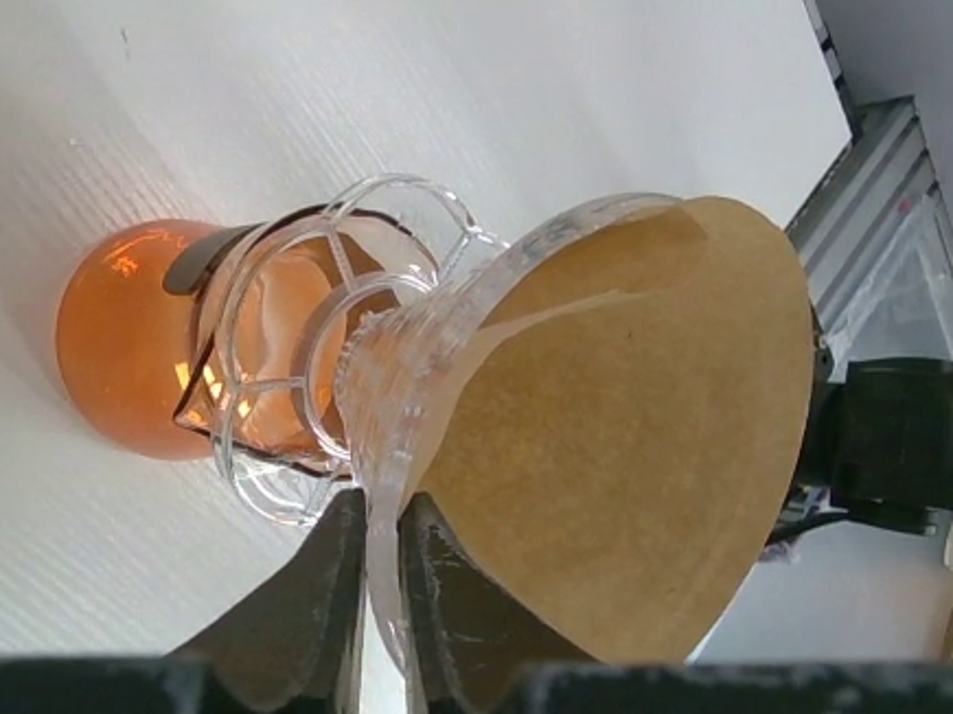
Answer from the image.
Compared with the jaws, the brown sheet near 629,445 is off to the right.
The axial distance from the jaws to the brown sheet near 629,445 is 1.4 inches.
